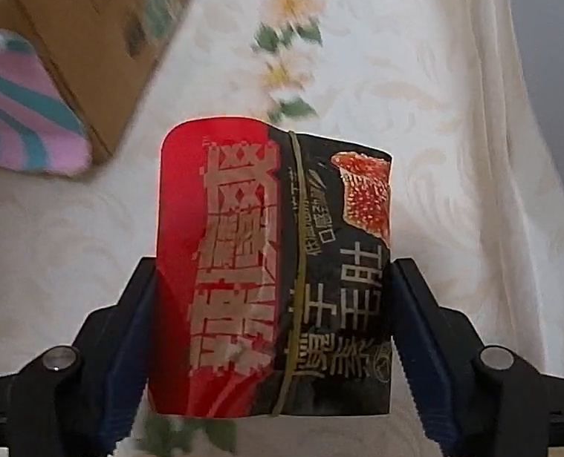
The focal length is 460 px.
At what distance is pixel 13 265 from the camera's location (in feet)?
0.604

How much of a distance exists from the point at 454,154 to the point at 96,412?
0.175m

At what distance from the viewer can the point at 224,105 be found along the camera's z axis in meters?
0.214

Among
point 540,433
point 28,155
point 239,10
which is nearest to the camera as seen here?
point 540,433

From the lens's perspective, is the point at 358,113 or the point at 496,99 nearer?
the point at 496,99

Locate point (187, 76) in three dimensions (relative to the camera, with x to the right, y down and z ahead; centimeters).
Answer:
(-4.9, -7.9, 22.4)

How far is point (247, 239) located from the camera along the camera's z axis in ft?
0.347

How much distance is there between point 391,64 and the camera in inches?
8.53

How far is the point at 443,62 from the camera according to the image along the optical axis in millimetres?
212

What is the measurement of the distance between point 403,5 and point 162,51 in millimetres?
141

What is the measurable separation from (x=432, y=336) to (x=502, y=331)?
82mm

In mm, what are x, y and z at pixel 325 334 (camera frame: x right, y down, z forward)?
(10, 25, 105)

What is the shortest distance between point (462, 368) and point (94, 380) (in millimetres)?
67

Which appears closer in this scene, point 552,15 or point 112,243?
point 112,243

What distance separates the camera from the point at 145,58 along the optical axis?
8.23 inches

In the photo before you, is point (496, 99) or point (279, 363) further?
point (496, 99)

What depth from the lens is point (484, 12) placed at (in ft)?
0.568

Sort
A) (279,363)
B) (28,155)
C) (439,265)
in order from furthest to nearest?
(28,155), (439,265), (279,363)

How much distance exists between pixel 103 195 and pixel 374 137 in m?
0.126

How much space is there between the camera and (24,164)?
7.73 inches

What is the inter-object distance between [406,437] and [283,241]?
0.092 meters

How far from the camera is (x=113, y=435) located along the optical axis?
0.072m

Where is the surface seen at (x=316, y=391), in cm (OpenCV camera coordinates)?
(0.8, 3.9, 10.3)
